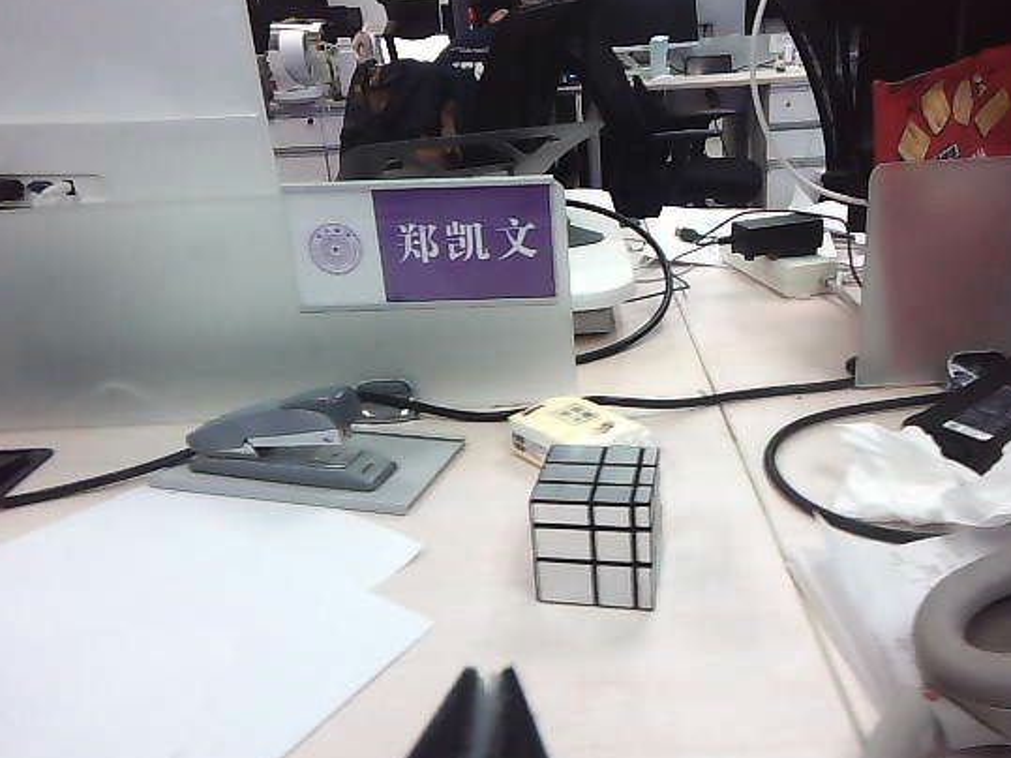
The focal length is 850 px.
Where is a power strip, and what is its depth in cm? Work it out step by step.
Location: (794, 276)
Endpoints: (746, 273), (836, 278)
Size in pixels = √((836 - 746)² + (278 - 273)²) = 90 px
Real size ≈ 9.2 cm
Depth = focal length × real size / size in pixels = 850 × 9.2 / 90 = 86.9 cm
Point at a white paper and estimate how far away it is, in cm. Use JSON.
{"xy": [162, 640], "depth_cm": 40.3}
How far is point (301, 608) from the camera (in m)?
0.419
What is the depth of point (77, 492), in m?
0.543
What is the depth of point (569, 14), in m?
1.523
